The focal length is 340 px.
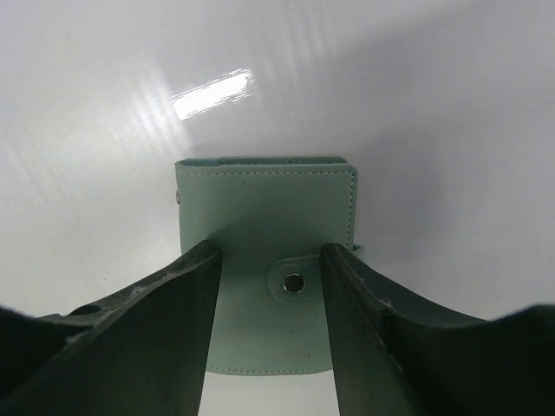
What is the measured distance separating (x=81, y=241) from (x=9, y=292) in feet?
0.170

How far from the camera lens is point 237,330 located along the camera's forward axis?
158 millimetres

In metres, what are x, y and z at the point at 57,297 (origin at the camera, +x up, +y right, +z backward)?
(-0.046, -0.118, -0.176)

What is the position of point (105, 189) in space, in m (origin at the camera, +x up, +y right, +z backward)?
(0.010, -0.084, -0.160)

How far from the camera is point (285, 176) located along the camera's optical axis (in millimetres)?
141

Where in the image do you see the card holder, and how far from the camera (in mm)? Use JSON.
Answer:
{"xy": [264, 198], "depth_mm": 143}

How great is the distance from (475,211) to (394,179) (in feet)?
0.152

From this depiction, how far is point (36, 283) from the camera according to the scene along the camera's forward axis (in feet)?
0.574

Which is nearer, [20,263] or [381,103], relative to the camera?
[381,103]

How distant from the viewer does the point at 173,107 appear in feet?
0.486

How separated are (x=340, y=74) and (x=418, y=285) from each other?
0.115 metres

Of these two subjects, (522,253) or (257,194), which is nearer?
(257,194)

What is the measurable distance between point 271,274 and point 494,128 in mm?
123

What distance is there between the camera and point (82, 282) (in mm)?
174

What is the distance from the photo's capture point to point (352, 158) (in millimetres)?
158

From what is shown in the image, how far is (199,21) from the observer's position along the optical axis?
138 millimetres

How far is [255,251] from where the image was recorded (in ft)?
0.487
